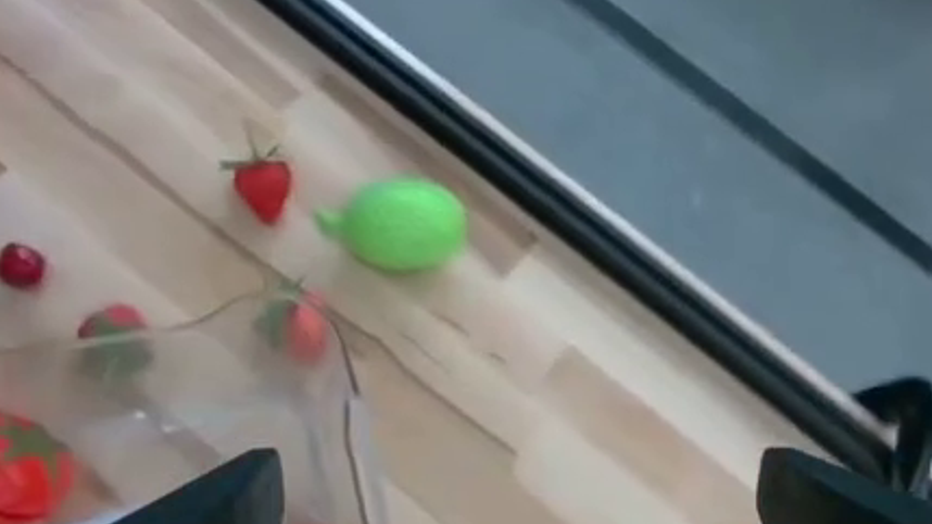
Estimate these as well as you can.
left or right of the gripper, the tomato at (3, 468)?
left
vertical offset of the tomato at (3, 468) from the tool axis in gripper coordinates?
down 8.9 cm
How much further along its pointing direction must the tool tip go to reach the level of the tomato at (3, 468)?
roughly 16.1 cm
